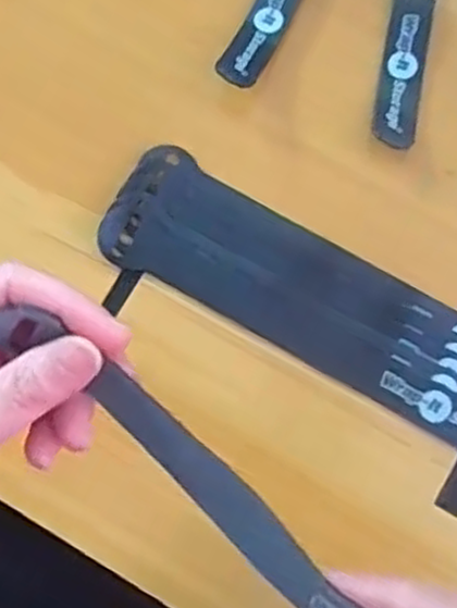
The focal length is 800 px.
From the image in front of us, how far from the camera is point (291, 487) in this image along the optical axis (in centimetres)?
33.3

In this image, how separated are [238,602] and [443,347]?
133 millimetres

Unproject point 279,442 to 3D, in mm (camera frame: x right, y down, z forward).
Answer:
(21, 56, 339)

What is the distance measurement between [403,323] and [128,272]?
11.9 cm

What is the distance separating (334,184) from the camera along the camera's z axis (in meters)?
0.357

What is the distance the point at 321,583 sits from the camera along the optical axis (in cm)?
25.4

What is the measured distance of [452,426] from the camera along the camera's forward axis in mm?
334

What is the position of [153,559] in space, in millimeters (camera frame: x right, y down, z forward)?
(-30, 103, 341)

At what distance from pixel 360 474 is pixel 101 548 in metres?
0.109

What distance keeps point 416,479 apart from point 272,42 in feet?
0.652

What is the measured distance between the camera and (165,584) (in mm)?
340

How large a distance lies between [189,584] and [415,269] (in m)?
0.160

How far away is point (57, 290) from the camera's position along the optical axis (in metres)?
0.253

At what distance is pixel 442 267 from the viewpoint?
1.124ft

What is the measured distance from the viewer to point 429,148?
35.6 centimetres

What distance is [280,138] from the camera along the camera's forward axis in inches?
14.27

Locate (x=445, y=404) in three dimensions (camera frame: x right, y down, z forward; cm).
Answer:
(8.9, 4.1, 33.4)

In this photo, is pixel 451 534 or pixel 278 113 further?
pixel 278 113

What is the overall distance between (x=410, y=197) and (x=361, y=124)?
4.1cm
